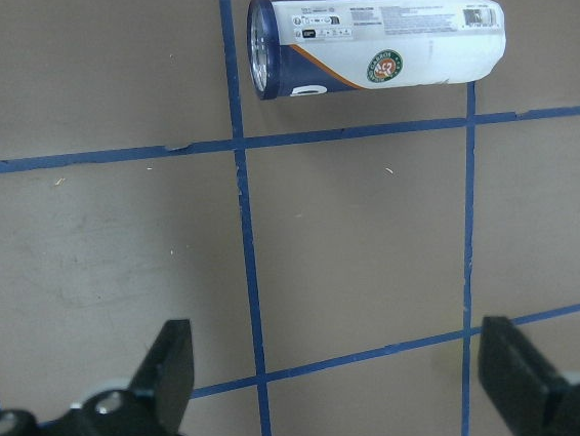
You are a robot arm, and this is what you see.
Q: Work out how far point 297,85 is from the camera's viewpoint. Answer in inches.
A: ~14.5 inches
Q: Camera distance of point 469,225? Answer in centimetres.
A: ~51.2 centimetres
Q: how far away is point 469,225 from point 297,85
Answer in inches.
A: ~10.3 inches
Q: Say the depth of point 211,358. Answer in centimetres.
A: ~47.3 centimetres
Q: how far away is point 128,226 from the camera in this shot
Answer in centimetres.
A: ~42.4 centimetres
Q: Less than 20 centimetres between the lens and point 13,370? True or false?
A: false
